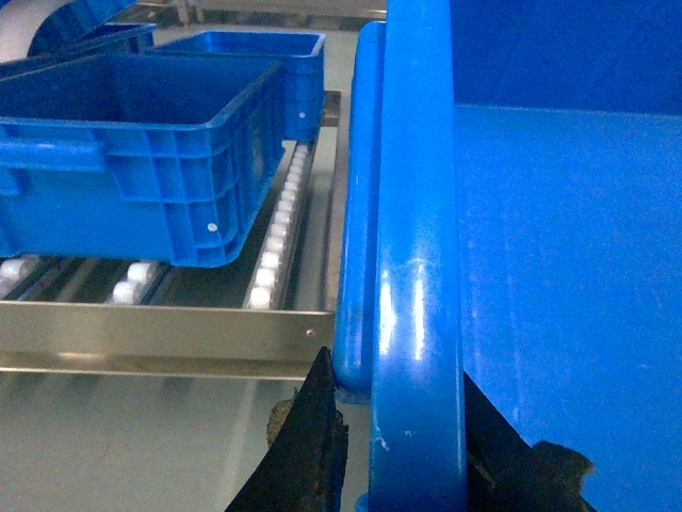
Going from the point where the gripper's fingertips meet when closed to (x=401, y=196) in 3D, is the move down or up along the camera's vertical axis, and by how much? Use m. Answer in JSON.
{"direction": "up", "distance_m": 0.036}

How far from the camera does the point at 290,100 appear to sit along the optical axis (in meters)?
0.783

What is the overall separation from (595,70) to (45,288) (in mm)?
614

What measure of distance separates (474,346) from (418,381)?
16.9cm

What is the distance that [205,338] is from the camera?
1.418 ft

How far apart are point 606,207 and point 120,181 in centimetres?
42.1

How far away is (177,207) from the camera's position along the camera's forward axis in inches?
17.60

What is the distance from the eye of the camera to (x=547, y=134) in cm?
28.4

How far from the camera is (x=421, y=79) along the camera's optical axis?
0.302 ft

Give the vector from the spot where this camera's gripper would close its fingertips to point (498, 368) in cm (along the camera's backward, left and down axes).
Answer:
(-11.9, -6.7, 3.0)

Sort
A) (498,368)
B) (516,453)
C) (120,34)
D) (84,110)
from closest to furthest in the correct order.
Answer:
(516,453)
(498,368)
(84,110)
(120,34)

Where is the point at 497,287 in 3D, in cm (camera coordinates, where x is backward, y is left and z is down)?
(-24.0, -8.2, 1.2)

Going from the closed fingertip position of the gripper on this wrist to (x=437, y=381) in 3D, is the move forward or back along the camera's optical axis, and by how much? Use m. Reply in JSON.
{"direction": "back", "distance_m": 0.031}

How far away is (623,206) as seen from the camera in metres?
0.262

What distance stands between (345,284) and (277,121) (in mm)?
715

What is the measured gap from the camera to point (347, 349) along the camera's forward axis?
0.272 ft

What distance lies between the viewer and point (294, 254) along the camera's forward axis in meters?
0.605

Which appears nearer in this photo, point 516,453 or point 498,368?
point 516,453

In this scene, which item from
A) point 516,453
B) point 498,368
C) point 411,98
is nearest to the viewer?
point 516,453

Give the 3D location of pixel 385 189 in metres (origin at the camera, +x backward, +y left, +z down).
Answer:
(-0.083, -0.007, -0.015)

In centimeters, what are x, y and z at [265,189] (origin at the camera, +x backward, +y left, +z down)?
(-67.3, 13.2, -11.9)

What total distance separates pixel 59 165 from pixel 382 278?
0.437 meters

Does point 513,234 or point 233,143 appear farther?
point 233,143

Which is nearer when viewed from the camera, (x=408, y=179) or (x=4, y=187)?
(x=408, y=179)

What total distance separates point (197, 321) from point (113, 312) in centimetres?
7.9

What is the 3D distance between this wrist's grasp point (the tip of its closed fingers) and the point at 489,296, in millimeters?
154

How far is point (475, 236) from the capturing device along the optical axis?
0.259 m
